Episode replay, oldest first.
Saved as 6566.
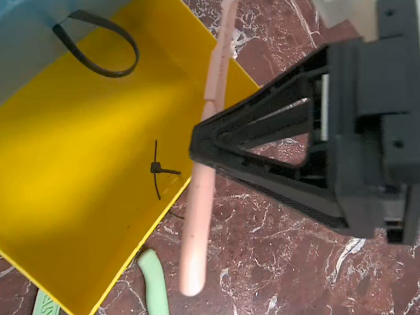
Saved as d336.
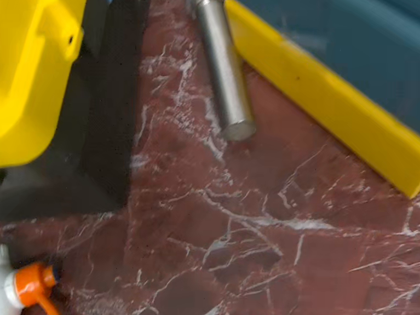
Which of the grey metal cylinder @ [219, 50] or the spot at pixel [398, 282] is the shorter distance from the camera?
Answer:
the spot at pixel [398, 282]
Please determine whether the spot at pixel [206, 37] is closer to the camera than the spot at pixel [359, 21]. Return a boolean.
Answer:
false
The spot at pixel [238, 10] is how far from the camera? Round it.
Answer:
30 cm
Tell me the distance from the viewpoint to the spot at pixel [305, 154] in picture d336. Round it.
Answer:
31 cm
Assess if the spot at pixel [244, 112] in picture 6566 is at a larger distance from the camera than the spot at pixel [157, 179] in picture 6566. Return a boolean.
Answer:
false
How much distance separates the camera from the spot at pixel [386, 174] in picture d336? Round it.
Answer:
27 cm
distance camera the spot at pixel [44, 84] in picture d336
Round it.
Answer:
21 cm
